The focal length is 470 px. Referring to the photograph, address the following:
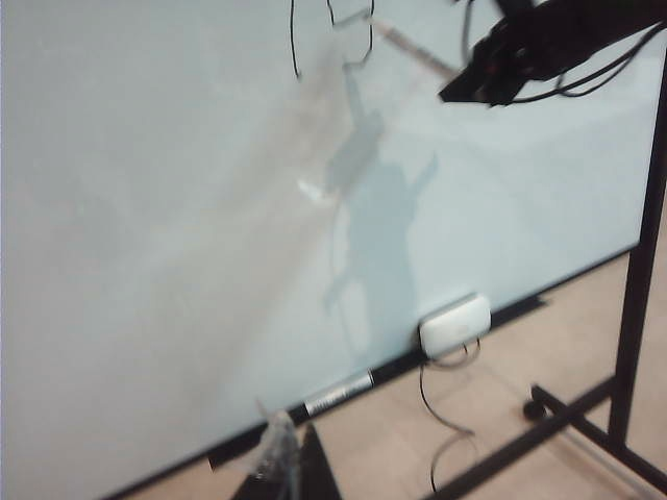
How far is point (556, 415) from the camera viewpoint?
3.386ft

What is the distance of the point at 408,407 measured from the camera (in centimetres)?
153.7

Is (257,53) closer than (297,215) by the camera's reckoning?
Yes

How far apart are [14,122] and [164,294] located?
0.710 feet

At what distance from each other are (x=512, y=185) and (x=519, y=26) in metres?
0.356

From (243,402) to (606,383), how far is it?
0.876 metres

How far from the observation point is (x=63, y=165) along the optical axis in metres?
0.445

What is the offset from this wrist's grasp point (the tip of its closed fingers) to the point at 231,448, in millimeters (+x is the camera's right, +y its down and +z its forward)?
(-135, 220, 525)

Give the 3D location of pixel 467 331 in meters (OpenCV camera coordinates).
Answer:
(0.195, 0.126, 0.741)

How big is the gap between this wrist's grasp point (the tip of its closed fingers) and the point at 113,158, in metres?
0.445

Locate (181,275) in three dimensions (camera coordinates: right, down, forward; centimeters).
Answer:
(-18.0, 2.7, 53.2)

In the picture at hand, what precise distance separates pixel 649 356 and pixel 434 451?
31.94 inches

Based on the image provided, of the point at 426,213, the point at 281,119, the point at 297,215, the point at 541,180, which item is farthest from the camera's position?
the point at 541,180

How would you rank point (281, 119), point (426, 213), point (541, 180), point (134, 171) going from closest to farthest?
point (134, 171)
point (281, 119)
point (426, 213)
point (541, 180)

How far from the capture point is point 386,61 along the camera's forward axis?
0.560 m

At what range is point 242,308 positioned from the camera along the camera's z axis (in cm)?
58.0

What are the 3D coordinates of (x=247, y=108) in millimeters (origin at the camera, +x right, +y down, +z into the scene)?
(-101, -152, 506)

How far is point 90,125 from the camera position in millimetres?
445

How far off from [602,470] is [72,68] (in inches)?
56.51

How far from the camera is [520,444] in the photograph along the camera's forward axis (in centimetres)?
97.3

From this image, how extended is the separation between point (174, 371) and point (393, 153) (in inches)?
14.95

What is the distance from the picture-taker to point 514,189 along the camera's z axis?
28.66 inches

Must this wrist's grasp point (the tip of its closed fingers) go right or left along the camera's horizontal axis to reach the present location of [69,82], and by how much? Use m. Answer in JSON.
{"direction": "left", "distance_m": 0.236}

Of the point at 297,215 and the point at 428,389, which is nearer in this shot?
the point at 297,215

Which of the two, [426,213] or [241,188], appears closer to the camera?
[241,188]

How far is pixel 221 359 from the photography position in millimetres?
589

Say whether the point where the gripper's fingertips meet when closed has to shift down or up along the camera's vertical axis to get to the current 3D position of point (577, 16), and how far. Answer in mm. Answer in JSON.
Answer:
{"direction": "up", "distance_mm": 222}
